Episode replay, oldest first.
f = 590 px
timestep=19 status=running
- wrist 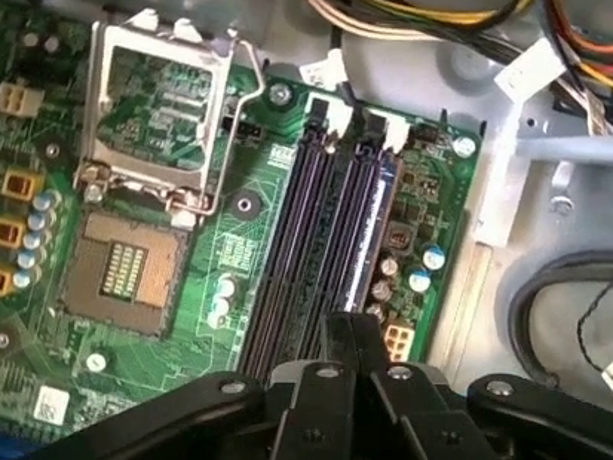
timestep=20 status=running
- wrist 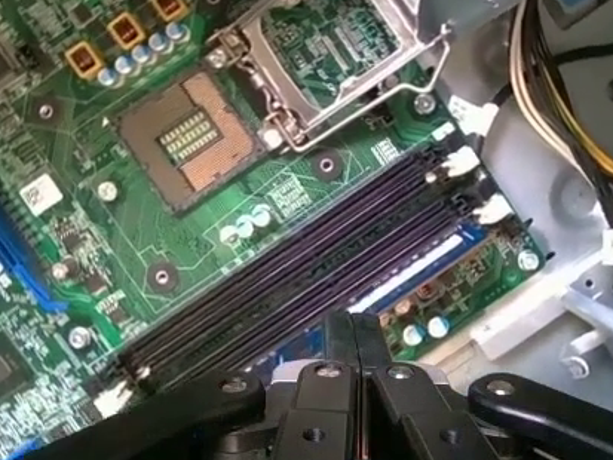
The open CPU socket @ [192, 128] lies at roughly 0.218 metres from the camera.
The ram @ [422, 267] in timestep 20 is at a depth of 0.196 metres.
